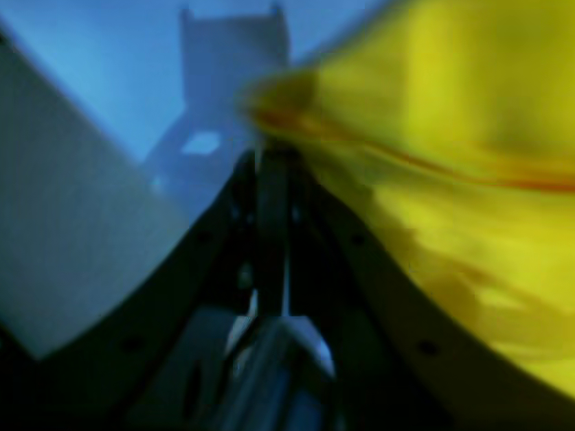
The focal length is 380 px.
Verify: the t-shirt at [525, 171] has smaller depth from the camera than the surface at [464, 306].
yes
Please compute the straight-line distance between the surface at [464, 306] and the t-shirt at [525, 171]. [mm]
52 mm
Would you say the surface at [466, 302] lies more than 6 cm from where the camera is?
yes
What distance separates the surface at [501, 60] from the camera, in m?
0.104 m
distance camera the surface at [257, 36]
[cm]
11.8 cm
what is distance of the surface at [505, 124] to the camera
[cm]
11.0 cm
